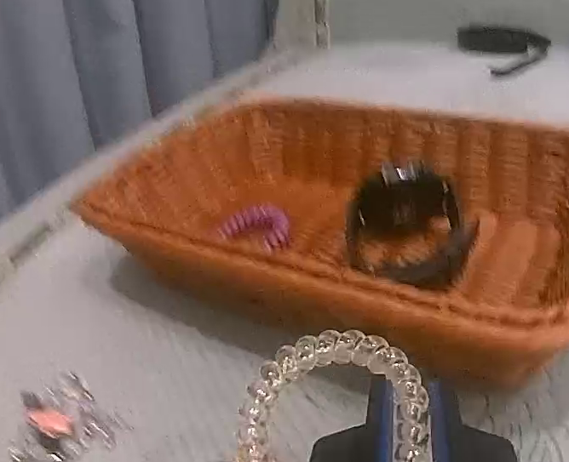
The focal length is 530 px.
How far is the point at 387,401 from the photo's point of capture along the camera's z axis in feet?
0.34

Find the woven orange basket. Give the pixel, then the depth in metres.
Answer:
[552,310], 0.152 metres

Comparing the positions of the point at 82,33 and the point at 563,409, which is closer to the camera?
the point at 563,409

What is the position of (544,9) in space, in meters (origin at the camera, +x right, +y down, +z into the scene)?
(0.507, -0.471, 0.916)

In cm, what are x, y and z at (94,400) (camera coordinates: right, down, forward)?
(-10.2, 8.3, 24.9)

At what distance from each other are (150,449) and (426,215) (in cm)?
18.3

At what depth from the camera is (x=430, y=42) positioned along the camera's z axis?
40.19 inches

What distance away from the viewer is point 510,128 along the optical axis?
301 mm

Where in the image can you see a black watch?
(407, 225)

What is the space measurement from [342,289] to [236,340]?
0.10 meters

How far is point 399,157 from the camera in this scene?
1.150 feet

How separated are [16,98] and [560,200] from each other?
2.273 feet

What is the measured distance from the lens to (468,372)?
19.7 centimetres

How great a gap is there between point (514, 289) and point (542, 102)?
0.42 m

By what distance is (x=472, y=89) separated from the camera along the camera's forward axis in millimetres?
631

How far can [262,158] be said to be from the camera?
0.41 meters

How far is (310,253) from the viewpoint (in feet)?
0.98

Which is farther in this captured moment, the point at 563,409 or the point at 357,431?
the point at 563,409

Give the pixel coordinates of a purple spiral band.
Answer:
(258,225)

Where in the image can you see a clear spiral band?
(320,356)

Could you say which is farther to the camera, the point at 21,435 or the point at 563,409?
the point at 21,435

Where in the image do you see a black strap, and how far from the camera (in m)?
[501,42], 0.888 m
